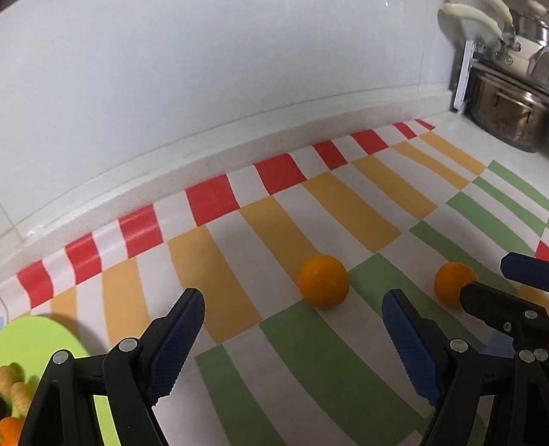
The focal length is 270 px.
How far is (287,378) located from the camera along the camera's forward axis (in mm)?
134

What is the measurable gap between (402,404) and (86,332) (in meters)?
0.22

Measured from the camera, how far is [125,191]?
0.21m

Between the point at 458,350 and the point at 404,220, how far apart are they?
0.17 metres

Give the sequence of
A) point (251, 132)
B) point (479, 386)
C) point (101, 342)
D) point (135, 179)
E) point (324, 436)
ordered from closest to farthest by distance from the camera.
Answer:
point (479, 386) → point (324, 436) → point (101, 342) → point (135, 179) → point (251, 132)

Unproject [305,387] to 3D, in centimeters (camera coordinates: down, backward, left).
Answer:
(9.4, -13.0, -1.6)

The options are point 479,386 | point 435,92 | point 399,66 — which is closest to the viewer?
point 479,386

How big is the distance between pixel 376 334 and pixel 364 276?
0.149ft

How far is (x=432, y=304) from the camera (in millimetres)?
156

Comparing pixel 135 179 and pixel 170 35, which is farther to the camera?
pixel 135 179

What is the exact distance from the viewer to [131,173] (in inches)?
8.43

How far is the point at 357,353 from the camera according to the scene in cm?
14.1

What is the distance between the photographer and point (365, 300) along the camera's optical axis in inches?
6.55

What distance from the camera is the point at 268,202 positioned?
24.6cm

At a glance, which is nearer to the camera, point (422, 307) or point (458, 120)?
point (422, 307)

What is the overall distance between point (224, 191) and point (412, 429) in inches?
9.59

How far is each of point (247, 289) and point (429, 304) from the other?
130 millimetres

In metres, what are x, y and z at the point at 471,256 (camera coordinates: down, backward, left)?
(0.029, -0.180, -0.168)

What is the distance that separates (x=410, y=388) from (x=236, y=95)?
272 millimetres

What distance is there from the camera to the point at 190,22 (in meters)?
0.16

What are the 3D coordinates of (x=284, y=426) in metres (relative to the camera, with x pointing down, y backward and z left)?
(0.111, -0.113, -0.003)

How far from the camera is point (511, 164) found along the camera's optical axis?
0.29m

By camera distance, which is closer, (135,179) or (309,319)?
(309,319)
